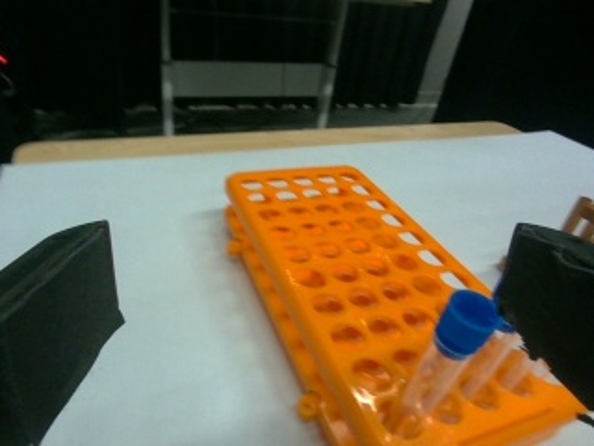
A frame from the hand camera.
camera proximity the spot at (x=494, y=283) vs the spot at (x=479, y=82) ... the spot at (x=494, y=283)
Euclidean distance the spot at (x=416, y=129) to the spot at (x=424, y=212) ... 0.3 m
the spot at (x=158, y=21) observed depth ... 1.6 m
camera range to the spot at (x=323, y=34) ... 2.1 m
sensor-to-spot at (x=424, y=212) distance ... 0.4 m
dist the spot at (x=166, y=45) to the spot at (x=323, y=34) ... 0.9 m
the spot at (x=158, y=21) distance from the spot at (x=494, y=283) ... 1.7 m
